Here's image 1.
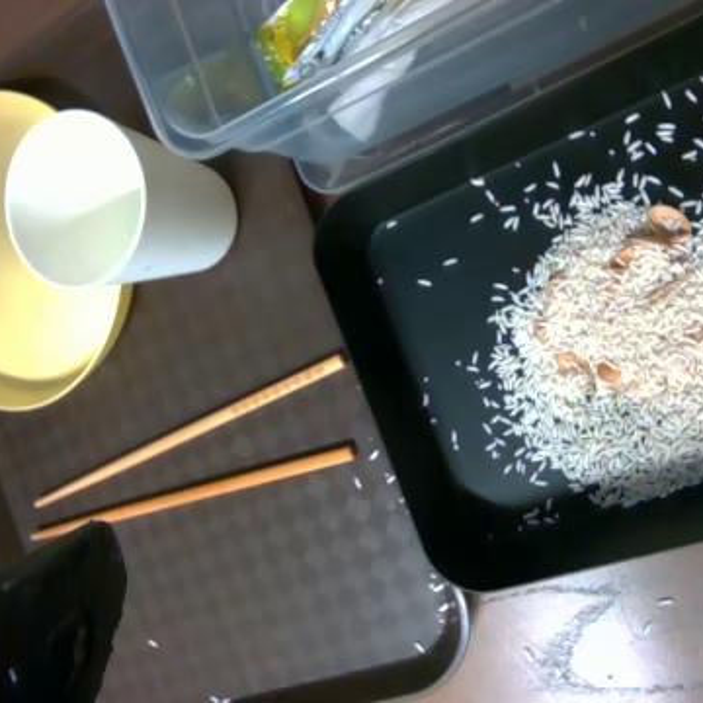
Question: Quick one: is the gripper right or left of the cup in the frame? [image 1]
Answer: right

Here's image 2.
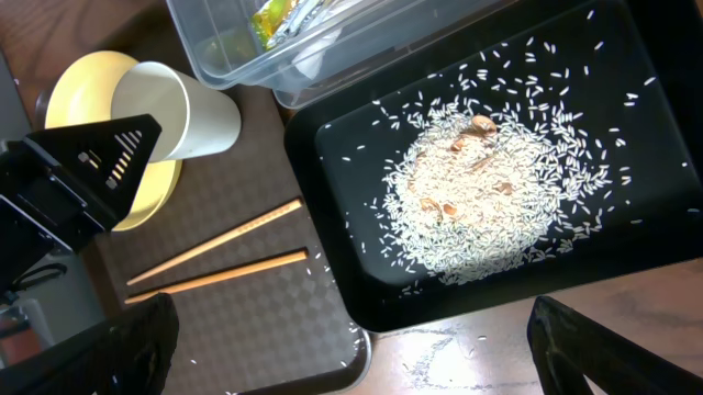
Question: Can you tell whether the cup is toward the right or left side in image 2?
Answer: left

